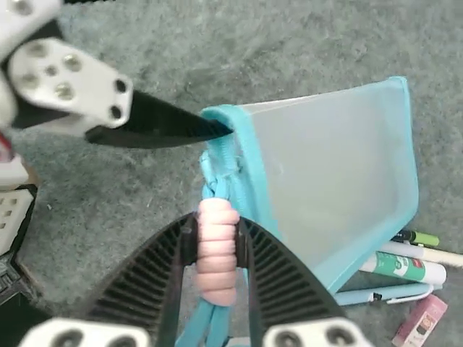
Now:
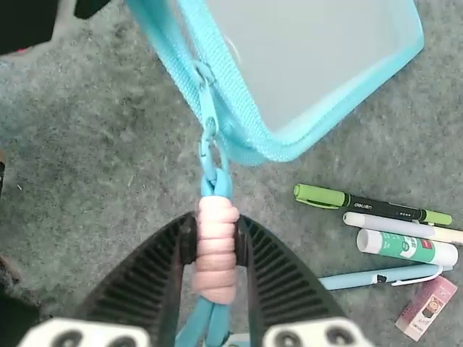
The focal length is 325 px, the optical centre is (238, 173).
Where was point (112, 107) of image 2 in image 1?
hidden
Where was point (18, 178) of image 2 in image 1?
[49, 199]
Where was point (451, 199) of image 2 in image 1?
[437, 223]
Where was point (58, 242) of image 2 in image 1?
[80, 258]
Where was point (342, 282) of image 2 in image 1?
[342, 299]
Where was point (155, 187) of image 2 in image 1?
[172, 208]
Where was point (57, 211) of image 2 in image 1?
[81, 229]
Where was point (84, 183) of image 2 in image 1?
[107, 203]
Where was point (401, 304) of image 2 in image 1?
[397, 322]
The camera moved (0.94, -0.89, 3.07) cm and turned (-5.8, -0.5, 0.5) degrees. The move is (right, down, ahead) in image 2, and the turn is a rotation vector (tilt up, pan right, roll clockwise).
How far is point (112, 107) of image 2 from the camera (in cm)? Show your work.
Same point in image 1: hidden, so can't triangulate
Depth ≈ 25.1 cm
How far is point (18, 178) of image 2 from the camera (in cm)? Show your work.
Same point in image 1: (49, 199)
Lens distortion: small
Corrected for the turn = (49, 199) rotated by (5.8, 0.5, -0.5) degrees = (53, 168)
Disparity in x = 53 - 18 = 35 px
Pixels from centre = 53 - 238 = -185 px
Depth = (focal length * move right - pixels from centre * move ahead) / disparity = (325 * 0.94 - (-185) * 3.07) / 35 = (305.5 - (-567.95)) / 35 = 873.45 / 35 = 25.0 cm
